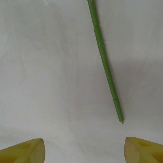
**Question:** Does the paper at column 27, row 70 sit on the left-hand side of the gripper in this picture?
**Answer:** yes

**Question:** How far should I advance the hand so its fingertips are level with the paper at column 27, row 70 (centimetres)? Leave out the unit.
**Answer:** 11

